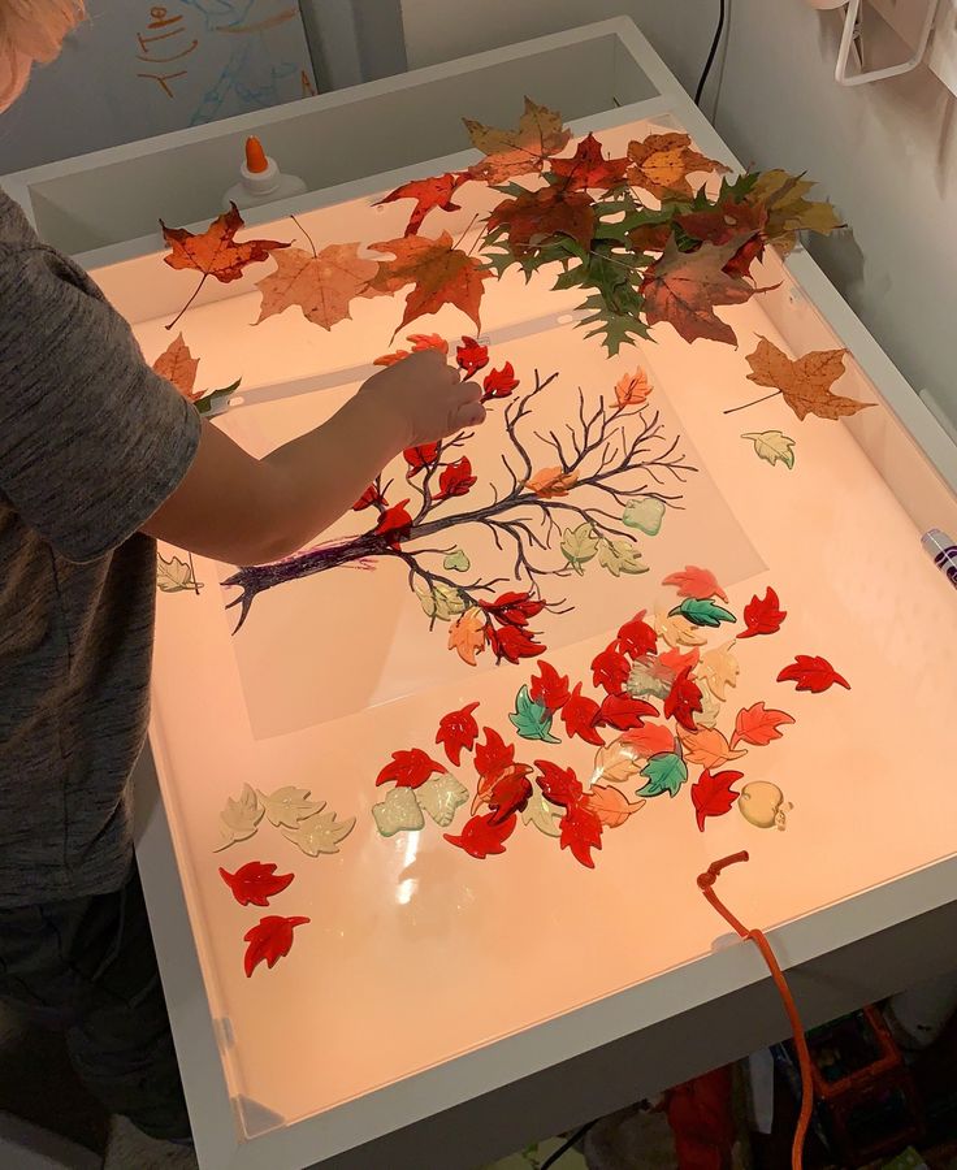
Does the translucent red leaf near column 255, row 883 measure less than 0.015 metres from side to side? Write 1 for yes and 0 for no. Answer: 0
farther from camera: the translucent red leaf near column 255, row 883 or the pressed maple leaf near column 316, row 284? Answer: the pressed maple leaf
